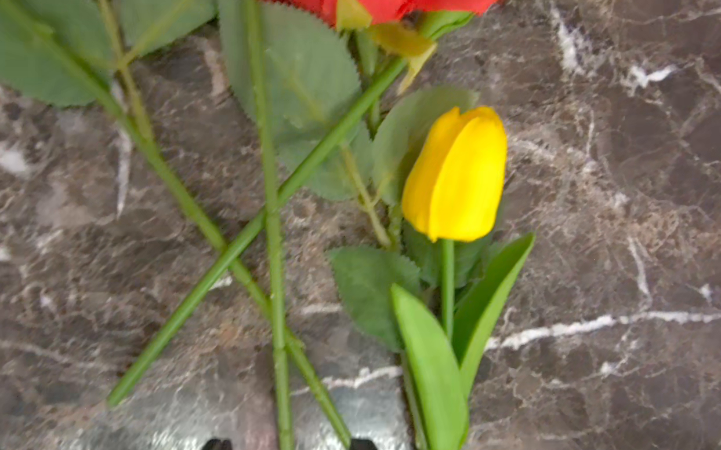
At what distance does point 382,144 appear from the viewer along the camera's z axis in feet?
0.50

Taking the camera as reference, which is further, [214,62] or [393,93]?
[393,93]

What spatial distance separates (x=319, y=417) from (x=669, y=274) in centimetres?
19.9

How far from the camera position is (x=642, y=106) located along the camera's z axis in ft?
0.72

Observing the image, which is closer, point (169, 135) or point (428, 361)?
point (169, 135)

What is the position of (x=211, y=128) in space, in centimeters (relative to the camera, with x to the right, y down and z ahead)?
(-5.7, -3.4, 14.1)

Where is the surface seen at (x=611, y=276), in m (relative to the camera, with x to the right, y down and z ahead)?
(0.124, 0.025, 0.225)

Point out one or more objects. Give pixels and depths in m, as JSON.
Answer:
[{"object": "yellow tulip", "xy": [457, 175], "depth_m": 0.142}, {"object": "rose stem", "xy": [272, 230], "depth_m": 0.135}]

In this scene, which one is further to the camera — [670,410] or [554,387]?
[670,410]

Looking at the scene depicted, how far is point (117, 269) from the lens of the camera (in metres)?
0.13

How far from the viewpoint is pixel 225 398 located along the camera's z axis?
15.3 cm

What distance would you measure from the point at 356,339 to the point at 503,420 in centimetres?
9.3

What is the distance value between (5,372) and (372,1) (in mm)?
175

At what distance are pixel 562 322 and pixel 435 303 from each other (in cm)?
8.3

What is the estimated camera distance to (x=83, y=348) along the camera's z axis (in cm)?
13.0

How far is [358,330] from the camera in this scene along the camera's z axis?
0.569ft

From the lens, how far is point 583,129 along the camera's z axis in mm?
206

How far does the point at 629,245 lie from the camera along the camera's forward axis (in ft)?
0.74
